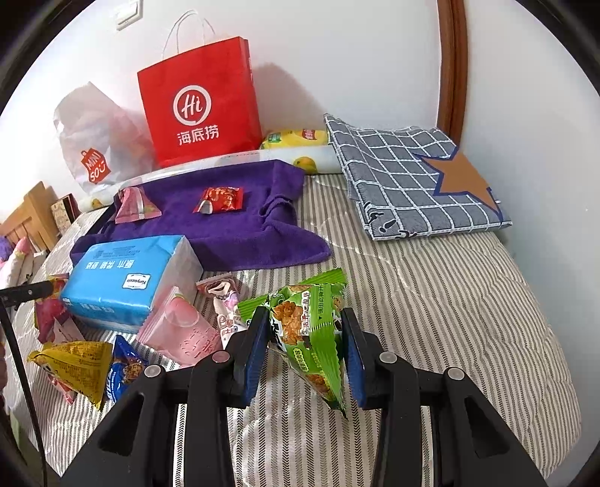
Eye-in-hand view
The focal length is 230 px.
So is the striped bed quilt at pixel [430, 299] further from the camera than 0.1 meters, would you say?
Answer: yes
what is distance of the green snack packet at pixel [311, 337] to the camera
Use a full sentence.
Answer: Seen from the camera, the green snack packet at pixel [311, 337] lies at a depth of 0.096 meters.
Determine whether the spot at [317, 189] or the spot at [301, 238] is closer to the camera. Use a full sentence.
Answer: Of the two, the spot at [317, 189] and the spot at [301, 238], the one nearest the camera is the spot at [301, 238].
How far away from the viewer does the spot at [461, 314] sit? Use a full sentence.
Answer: The depth at the spot at [461, 314] is 0.180 meters.
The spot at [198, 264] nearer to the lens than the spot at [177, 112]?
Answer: yes
